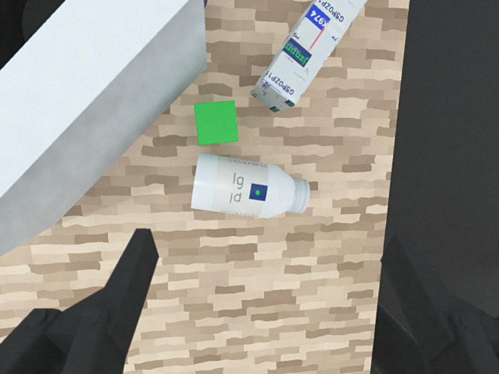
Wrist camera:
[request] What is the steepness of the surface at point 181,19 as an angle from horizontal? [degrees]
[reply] about 90°
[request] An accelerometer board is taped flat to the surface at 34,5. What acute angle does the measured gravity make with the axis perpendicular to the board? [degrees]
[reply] about 0°
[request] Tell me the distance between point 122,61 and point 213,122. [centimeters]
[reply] about 10.8 centimetres
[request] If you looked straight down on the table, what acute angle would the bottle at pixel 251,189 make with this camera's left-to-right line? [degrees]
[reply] about 10°
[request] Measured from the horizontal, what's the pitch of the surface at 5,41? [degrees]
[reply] about 84°
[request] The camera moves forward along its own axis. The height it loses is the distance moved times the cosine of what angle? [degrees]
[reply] about 14°
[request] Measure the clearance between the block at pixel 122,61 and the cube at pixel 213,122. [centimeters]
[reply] about 1.6 centimetres
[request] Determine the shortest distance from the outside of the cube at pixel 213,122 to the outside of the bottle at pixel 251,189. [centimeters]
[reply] about 0.6 centimetres
